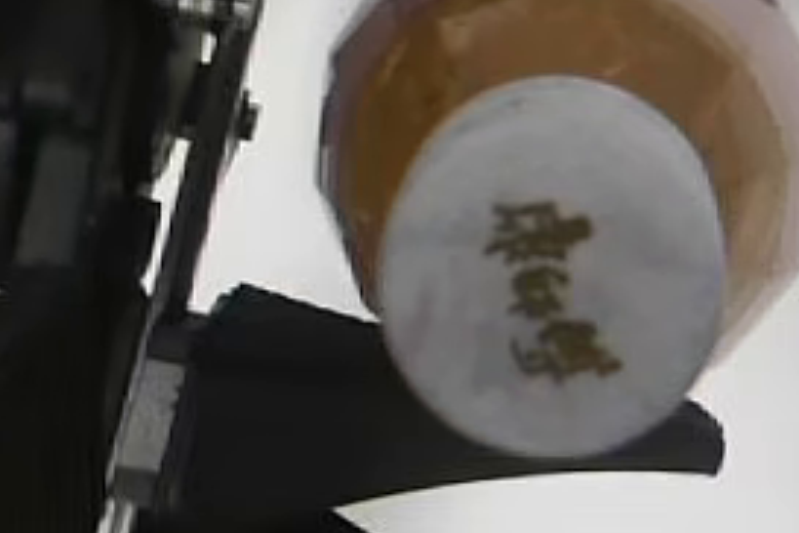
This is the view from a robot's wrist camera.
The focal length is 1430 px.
Q: Let me know the depth of the bottle at 575,156. [inches] Reply in plain English.
A: The distance from the camera to the bottle at 575,156 is 5in.
Q: is the white cap at 554,250 thinner than 0.5in across
(yes/no)
A: No.
Q: What distance separates the white cap at 554,250 from the camera (inches)? Reply in plain English.
A: The picture puts the white cap at 554,250 at a depth of 5in.
